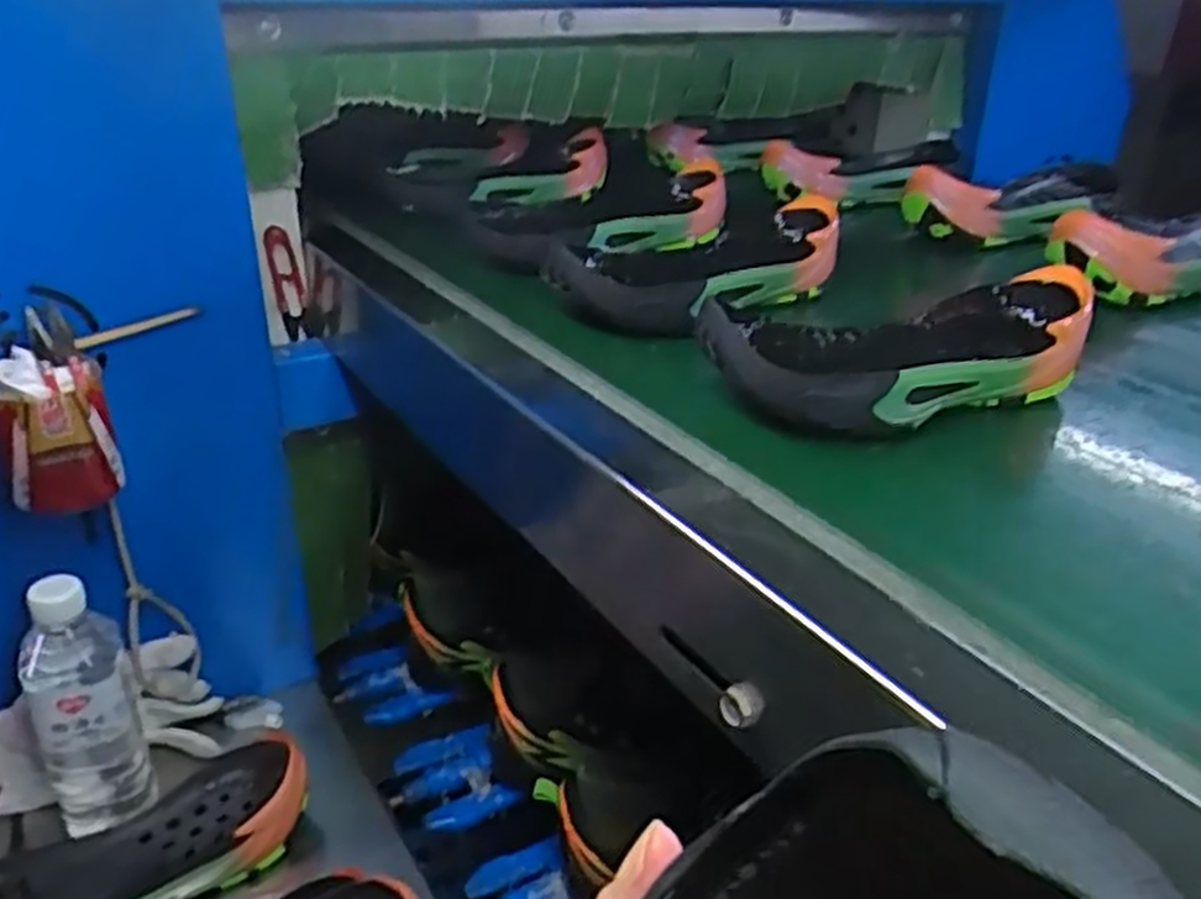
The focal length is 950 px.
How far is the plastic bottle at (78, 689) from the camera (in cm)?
66.1
